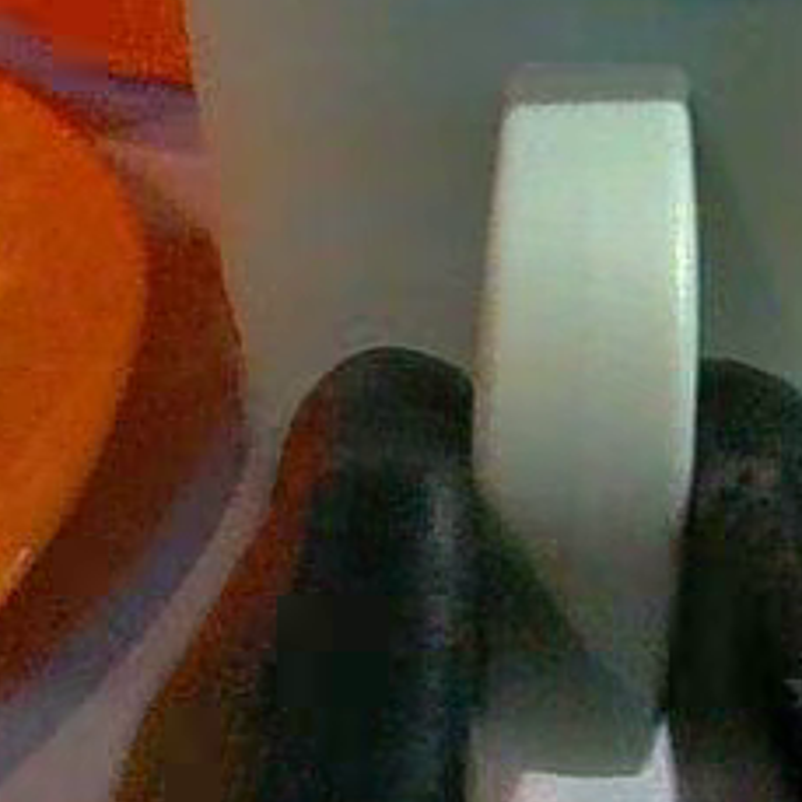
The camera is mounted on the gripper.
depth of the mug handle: 3.1 inches
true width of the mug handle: 0.5 inches
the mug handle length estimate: 1.8 inches
